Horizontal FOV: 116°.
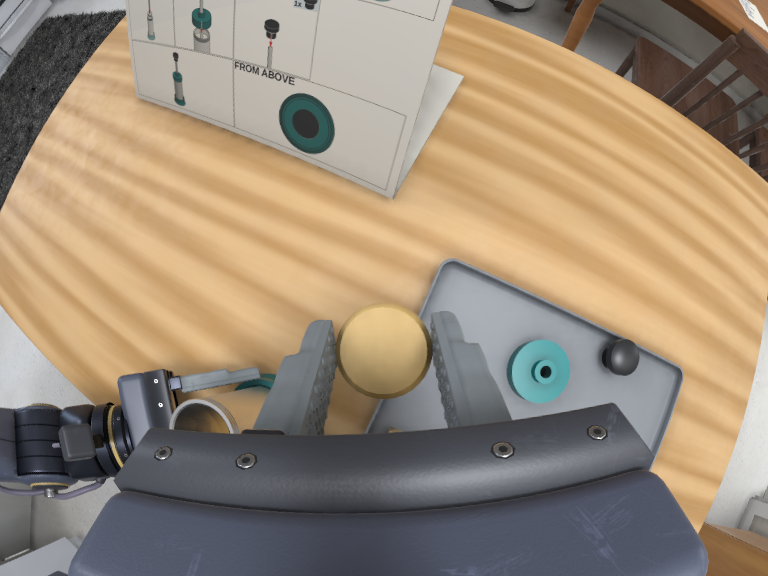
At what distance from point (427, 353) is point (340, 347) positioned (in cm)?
3.6

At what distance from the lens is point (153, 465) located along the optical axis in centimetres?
6.4

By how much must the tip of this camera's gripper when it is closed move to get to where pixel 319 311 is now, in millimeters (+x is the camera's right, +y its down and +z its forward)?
(-63, 2, 202)

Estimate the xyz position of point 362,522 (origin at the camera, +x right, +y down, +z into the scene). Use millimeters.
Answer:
(-3, 38, 52)

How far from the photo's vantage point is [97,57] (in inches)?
18.05

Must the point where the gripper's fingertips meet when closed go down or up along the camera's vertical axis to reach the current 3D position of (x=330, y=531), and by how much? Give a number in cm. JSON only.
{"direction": "down", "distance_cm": 1.7}

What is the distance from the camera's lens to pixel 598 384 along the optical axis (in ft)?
1.11

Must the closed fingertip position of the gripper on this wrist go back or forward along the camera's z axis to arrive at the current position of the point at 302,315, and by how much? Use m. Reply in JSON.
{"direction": "forward", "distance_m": 0.202}

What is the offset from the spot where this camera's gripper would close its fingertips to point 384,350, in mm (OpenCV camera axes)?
(1, 5, -9)

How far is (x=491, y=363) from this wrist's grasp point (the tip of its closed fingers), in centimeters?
21.7

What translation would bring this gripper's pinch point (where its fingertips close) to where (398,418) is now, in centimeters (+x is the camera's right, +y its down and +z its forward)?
(1.4, 10.2, 17.8)

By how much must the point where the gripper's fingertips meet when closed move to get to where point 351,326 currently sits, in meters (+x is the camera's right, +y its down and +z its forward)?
(-0.013, -0.005, -0.007)

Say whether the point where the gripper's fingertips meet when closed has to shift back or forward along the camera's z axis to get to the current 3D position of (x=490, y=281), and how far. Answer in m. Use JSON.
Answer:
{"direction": "forward", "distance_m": 0.196}

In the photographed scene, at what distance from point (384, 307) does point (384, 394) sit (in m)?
0.04

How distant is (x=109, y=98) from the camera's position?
0.43m

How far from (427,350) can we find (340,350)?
0.04 meters

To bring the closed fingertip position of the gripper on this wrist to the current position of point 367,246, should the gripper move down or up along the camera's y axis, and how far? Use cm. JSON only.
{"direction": "up", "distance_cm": 6.2}

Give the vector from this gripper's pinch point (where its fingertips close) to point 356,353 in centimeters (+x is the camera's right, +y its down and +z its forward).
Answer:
(-1.1, 0.6, -0.8)

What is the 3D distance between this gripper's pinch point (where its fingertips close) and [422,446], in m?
0.09

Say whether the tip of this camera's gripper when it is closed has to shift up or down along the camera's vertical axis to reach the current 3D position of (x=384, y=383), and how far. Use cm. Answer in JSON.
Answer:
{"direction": "down", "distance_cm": 1.8}
